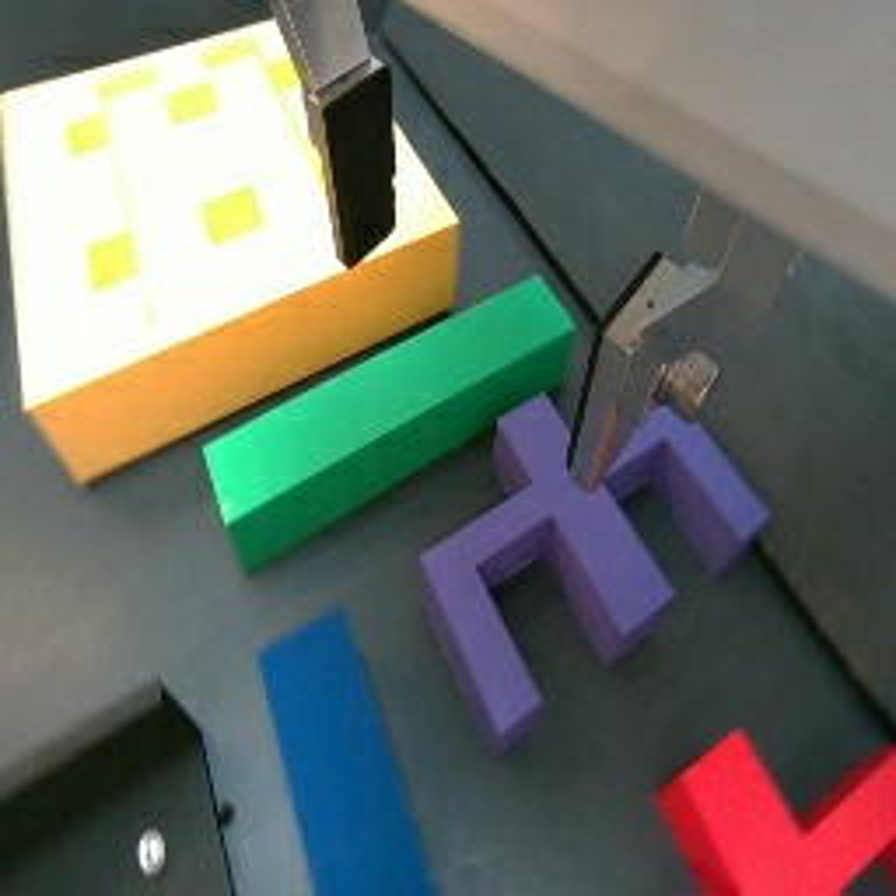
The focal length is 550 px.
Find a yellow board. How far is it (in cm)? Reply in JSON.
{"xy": [176, 267], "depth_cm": 29.3}
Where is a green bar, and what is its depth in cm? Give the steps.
Pixel: (288, 474)
Opposite edges: (221, 513), (559, 307)
Size in the image = sqrt((559 - 221)^2 + (513 - 307)^2) = 396 px
True size: about 19.7 cm
Depth = focal length * true size / size in the image = 550 * 19.7 / 396 = 27.4 cm
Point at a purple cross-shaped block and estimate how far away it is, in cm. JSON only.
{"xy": [607, 575], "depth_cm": 24.5}
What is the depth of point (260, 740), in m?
0.238
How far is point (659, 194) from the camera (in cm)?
32.8
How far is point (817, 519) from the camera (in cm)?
26.5
